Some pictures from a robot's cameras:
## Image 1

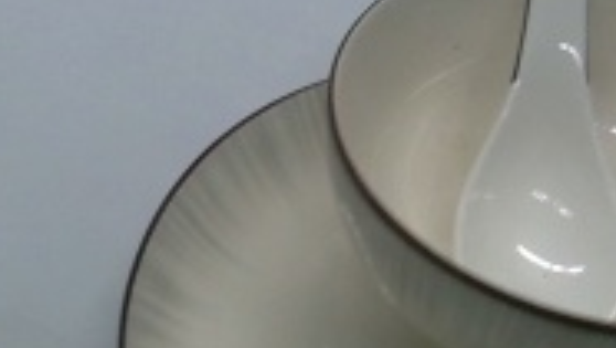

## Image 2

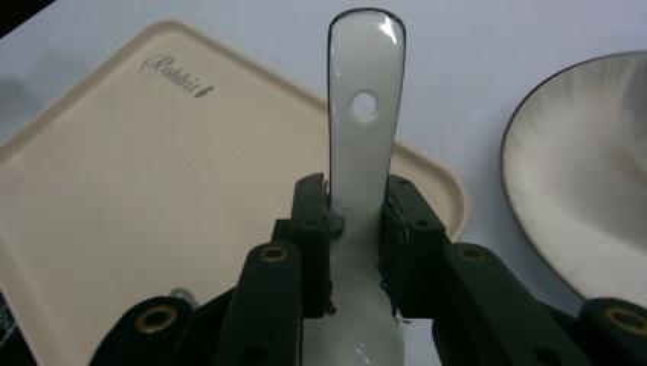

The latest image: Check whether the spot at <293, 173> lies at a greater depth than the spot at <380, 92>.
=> Yes.
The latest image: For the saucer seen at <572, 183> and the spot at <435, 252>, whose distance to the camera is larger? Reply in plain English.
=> Of the saucer seen at <572, 183> and the spot at <435, 252>, the more distant from the viewpoint is the saucer seen at <572, 183>.
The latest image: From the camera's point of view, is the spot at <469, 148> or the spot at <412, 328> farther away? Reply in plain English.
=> Of the pair the spot at <412, 328> and the spot at <469, 148>, the one farther out is the spot at <469, 148>.
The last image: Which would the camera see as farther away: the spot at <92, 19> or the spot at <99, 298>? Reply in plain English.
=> Of the spot at <92, 19> and the spot at <99, 298>, the one with the larger depth is the spot at <92, 19>.
